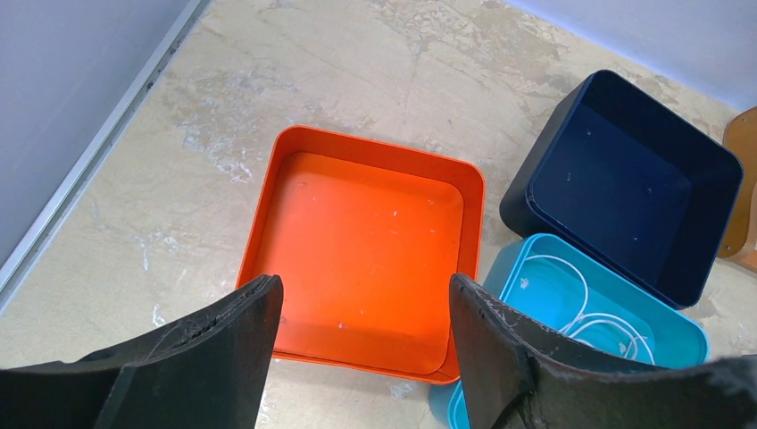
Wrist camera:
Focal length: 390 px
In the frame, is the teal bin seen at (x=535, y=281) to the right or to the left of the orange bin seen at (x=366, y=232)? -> right
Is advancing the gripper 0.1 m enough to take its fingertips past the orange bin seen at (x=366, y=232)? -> No.
